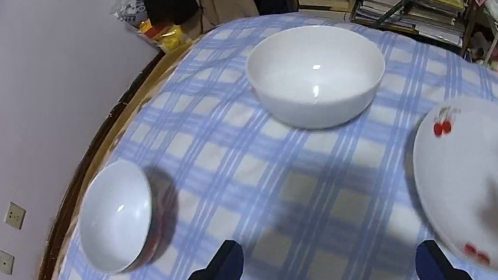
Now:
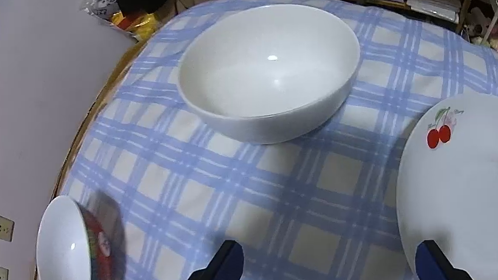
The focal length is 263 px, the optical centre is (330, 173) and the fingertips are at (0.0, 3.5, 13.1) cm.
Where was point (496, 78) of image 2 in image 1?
[488, 89]
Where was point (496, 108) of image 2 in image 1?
[487, 109]
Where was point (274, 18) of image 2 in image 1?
[313, 35]
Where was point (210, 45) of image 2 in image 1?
[263, 53]
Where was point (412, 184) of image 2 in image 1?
[423, 160]
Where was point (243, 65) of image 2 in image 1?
[290, 71]
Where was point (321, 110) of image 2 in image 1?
[354, 105]
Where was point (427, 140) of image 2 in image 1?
[433, 130]
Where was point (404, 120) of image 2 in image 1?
[416, 117]
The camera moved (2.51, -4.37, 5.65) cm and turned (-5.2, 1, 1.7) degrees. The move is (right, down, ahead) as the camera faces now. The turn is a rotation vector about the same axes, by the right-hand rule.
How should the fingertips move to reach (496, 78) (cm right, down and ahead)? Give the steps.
Same point in image 1: (488, 89)
Lens distortion: too large to triangulate
Estimated depth ≈ 23.1 cm
Right of the camera ≈ 18.1 cm
Down from the camera ≈ -10.4 cm
From the fingertips = (right, down, depth) − fingertips = (18.1, -10.4, 23.1) − (0.0, 3.5, 13.1) = (18.1, -13.9, 10.0) cm
Between the fingers? no
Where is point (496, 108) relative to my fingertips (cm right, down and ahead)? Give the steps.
Same point in image 1: (487, 109)
Lens distortion: too large to triangulate
Estimated depth ≈ 19.1 cm
Right of the camera ≈ 14.6 cm
Down from the camera ≈ -5.7 cm
From the fingertips = (right, down, depth) − fingertips = (14.6, -5.7, 19.1) − (0.0, 3.5, 13.1) = (14.6, -9.2, 6.0) cm
Between the fingers? no
